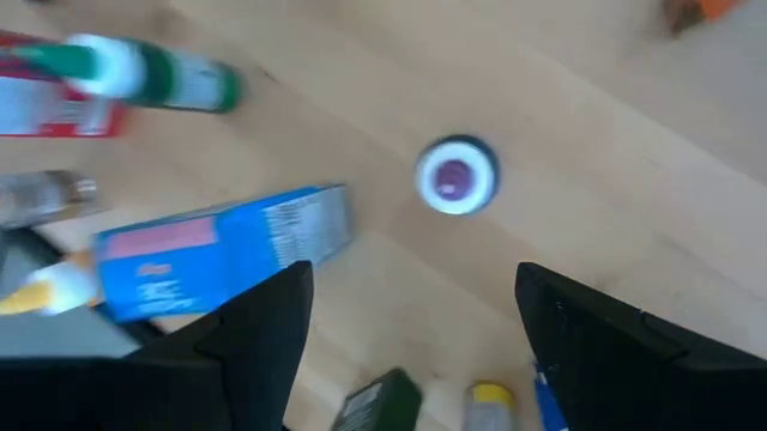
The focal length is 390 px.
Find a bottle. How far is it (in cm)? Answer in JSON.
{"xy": [124, 70], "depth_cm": 18.5}
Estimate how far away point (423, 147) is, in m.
0.244
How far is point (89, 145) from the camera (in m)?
0.315
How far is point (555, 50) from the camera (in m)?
0.215
